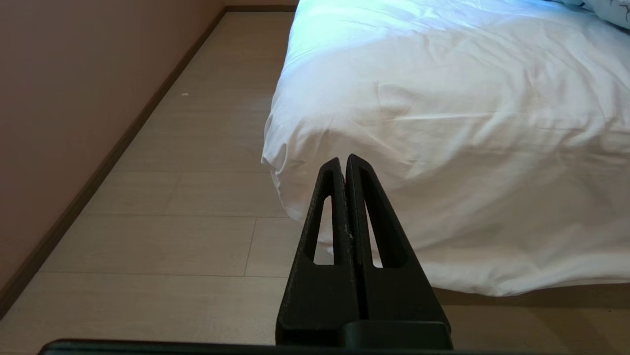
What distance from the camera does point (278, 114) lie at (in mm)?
408

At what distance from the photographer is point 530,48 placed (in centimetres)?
42.9

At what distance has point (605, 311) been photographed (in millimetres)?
752

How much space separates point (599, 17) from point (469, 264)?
0.446 m

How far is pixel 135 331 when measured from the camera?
747 millimetres

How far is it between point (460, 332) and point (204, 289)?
62.9cm

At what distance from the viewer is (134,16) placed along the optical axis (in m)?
1.301

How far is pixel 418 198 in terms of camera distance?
415mm

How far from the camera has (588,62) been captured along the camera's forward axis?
400 millimetres

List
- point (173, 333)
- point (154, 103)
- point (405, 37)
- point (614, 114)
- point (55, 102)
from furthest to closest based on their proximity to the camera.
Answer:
point (154, 103) → point (55, 102) → point (173, 333) → point (405, 37) → point (614, 114)

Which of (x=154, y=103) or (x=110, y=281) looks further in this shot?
(x=154, y=103)

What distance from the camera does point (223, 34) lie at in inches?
77.75

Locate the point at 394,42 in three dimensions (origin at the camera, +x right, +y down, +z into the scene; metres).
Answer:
(0.113, -0.196, 0.452)

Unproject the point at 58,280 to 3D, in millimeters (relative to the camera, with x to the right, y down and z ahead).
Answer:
(-689, 267, 848)

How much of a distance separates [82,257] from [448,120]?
1.006 m

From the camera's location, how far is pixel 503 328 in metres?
0.742

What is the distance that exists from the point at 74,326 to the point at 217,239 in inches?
15.08

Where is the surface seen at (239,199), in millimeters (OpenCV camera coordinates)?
(-240, 60, 1014)

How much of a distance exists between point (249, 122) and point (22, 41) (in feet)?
2.277

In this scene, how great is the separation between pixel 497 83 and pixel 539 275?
300mm

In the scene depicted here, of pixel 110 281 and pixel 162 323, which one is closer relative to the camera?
pixel 162 323

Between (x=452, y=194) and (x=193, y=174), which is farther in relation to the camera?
(x=193, y=174)

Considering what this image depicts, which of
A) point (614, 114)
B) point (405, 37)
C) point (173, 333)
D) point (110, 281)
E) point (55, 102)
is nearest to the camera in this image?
point (614, 114)
